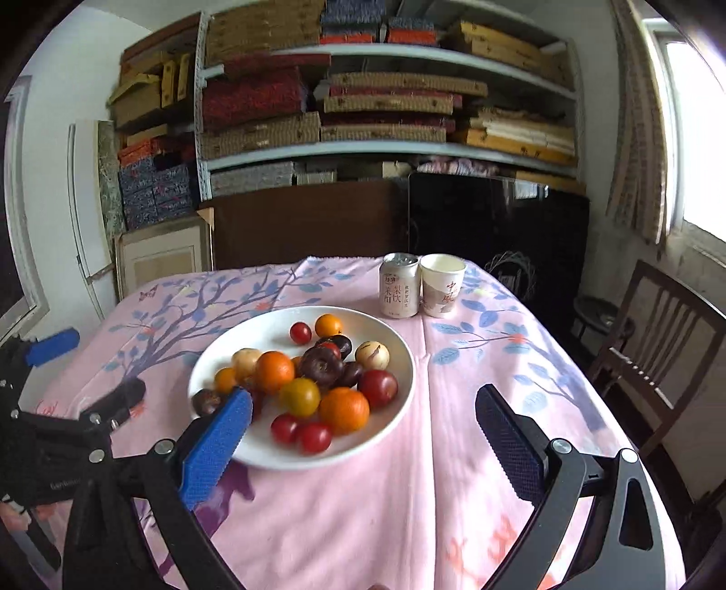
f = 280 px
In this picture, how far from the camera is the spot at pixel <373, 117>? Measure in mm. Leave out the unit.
991
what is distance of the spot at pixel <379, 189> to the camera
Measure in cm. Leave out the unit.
109.3
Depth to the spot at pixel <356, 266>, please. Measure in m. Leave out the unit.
0.614
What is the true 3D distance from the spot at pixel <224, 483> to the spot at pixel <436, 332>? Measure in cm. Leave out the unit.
33.4
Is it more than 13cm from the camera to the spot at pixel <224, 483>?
Yes.
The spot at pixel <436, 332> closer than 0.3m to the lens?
No.
